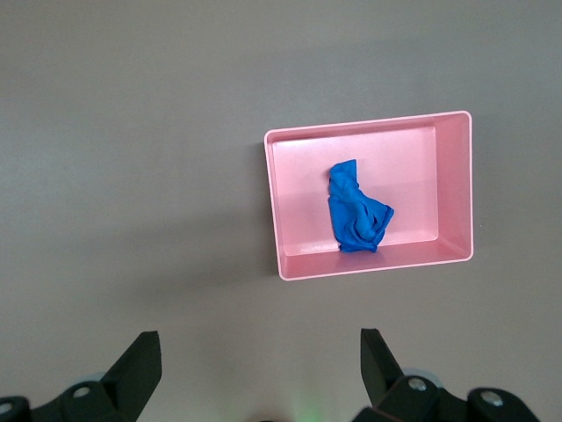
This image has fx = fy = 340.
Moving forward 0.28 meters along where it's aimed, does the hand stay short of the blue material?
yes
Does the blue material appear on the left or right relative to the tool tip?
right
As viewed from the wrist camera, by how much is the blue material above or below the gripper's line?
up: 0.005 meters
